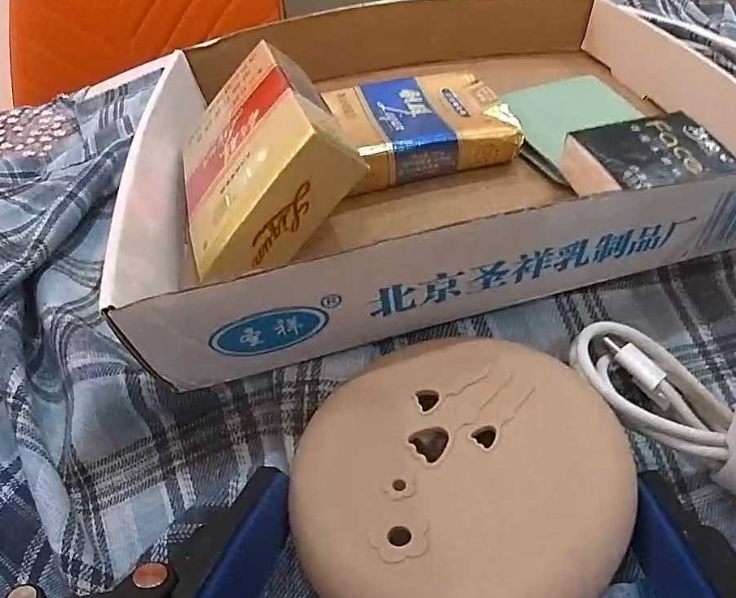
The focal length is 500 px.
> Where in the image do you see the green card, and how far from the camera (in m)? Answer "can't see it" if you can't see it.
(570, 113), 0.195 m
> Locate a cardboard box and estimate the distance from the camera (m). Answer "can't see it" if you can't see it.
(457, 287), 0.128 m
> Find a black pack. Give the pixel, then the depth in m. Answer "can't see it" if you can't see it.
(651, 158), 0.146 m
